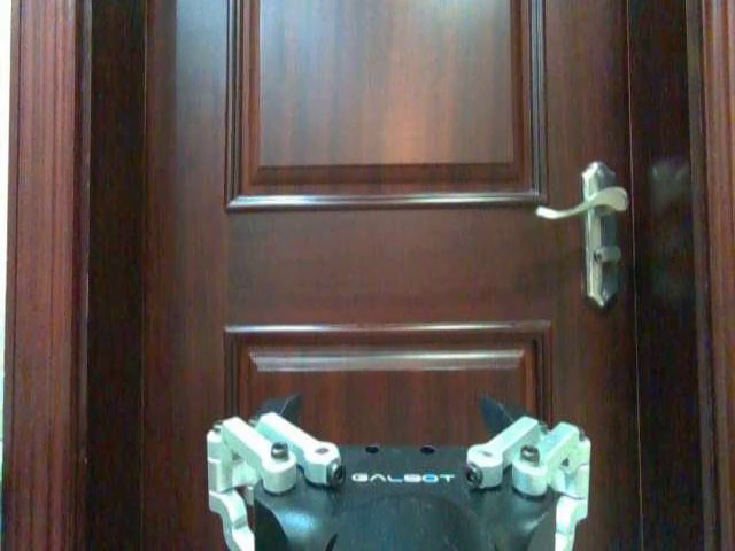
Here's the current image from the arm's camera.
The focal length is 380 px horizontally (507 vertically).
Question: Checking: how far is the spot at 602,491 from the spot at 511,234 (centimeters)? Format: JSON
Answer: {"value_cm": 29.5}

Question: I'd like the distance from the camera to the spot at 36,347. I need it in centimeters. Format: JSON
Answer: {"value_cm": 40.0}

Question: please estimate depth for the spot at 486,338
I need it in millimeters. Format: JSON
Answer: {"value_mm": 518}

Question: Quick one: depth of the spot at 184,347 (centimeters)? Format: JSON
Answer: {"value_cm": 51.1}

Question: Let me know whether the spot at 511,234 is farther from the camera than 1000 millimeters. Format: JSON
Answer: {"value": false}

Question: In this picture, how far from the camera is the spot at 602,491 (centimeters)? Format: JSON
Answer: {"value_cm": 51.0}

